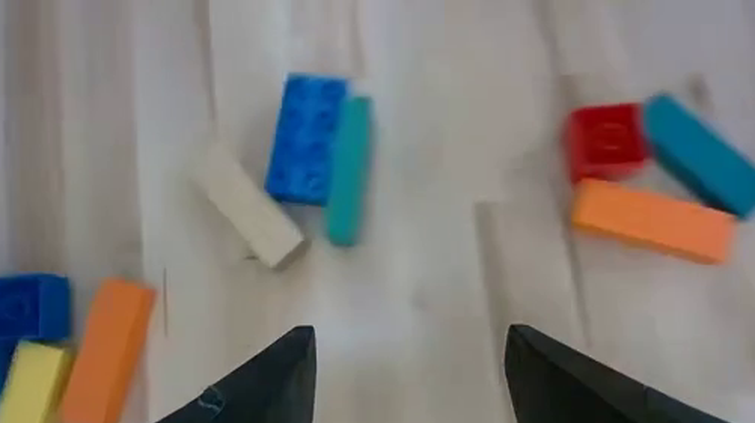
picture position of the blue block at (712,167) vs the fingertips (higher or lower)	higher
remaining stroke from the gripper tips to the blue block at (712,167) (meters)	0.142
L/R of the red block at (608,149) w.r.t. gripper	right
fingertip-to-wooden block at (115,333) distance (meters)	0.186
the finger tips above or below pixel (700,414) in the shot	above
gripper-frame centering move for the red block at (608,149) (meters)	0.099 right; 0.028 up
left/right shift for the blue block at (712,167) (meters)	0.152 right
